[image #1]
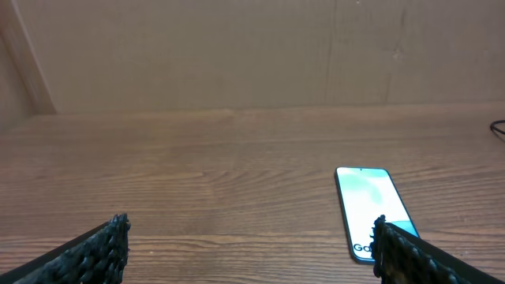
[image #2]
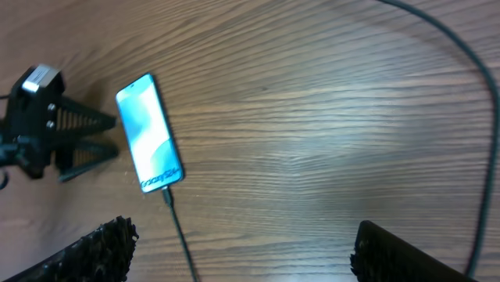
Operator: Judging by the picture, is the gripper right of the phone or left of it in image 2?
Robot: right
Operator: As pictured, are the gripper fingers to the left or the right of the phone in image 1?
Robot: left
